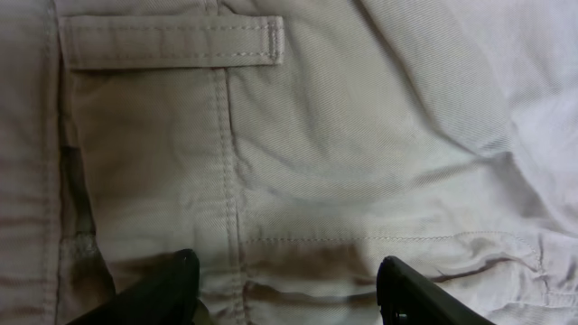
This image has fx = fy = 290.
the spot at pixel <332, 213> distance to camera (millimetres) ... 111
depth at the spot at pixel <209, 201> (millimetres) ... 99
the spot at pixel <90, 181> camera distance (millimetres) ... 92
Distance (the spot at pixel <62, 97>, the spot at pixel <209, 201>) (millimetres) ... 56
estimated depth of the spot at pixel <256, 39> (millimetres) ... 96
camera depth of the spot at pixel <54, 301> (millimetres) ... 92
